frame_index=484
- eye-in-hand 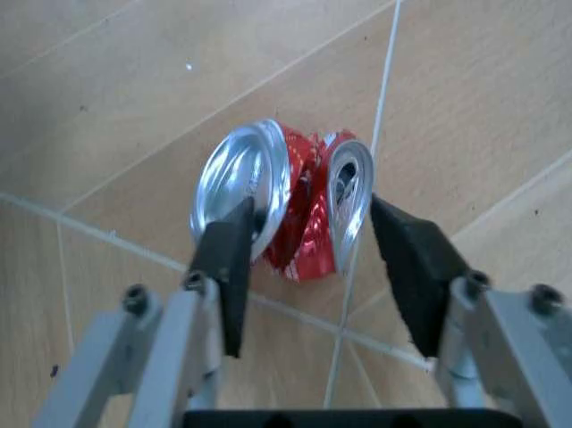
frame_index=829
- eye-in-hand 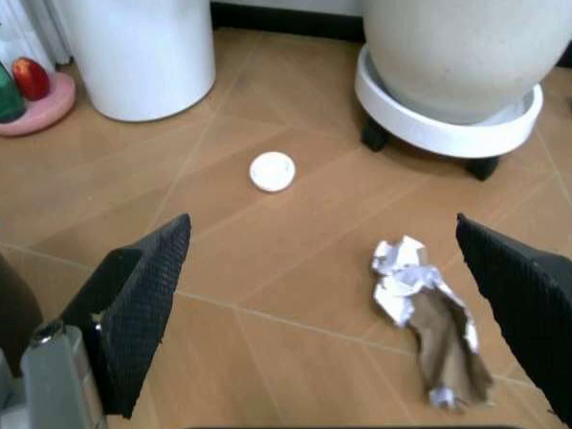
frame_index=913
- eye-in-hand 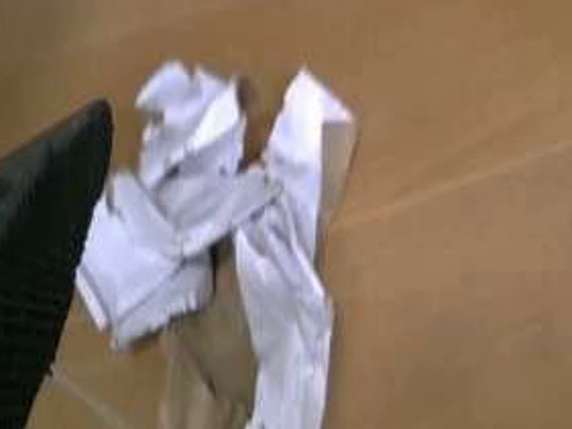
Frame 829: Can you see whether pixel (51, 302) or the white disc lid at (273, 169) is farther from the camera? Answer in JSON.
{"result": "white disc lid at (273, 169)"}

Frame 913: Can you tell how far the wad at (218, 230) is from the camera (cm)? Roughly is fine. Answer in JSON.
{"result_cm": 30}

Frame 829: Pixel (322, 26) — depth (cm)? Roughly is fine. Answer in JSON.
{"result_cm": 107}

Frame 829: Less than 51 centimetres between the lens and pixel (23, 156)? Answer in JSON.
{"result": false}

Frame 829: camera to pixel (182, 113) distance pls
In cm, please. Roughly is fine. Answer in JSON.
{"result_cm": 82}

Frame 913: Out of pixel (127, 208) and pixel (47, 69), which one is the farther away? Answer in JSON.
{"result": "pixel (47, 69)"}

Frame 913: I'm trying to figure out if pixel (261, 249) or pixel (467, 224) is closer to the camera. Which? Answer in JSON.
{"result": "pixel (261, 249)"}

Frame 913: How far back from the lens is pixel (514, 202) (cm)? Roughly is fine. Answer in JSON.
{"result_cm": 35}

